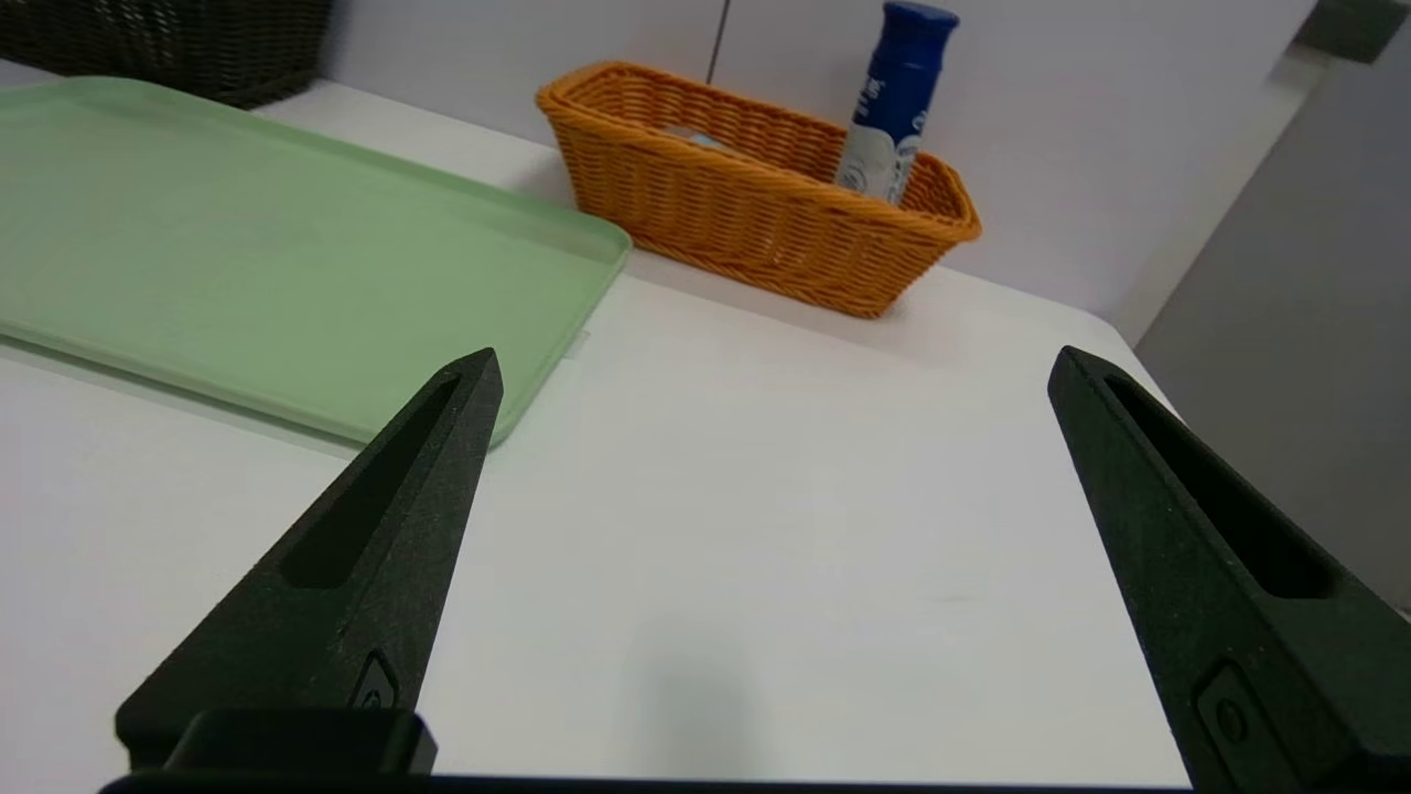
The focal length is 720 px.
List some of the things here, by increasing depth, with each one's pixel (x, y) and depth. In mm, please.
1. green tray: [178, 239]; 360 mm
2. orange wicker basket: [708, 178]; 434 mm
3. blue and white can: [890, 115]; 460 mm

